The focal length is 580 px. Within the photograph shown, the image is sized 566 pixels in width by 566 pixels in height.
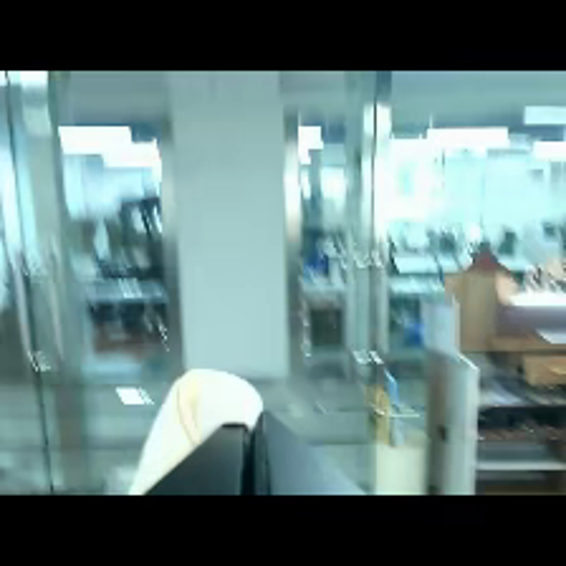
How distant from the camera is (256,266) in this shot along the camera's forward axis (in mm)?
1926

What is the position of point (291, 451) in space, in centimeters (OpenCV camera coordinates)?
(1.3, 3.7, 15.8)

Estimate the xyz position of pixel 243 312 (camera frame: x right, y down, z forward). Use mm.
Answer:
(-6, -9, 1923)

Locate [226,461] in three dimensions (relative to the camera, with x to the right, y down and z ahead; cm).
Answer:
(-0.5, 3.8, 15.1)

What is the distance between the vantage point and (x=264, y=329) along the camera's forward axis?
1931 mm

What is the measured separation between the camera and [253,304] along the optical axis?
1.927m

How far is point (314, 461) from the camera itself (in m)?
0.151

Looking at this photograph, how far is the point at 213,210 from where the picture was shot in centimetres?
190.1

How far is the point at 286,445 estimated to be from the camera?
163mm

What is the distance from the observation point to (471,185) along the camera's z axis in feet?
8.334

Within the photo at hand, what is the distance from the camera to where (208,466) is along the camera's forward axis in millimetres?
147

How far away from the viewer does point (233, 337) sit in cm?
192.1
